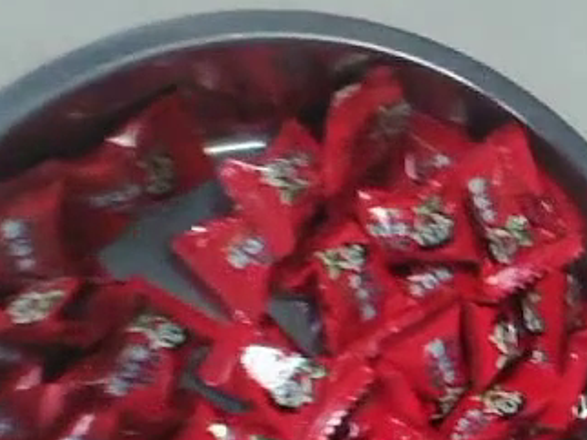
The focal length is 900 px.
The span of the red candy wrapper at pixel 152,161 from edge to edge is 2 cm.
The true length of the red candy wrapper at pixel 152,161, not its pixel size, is 4 cm.
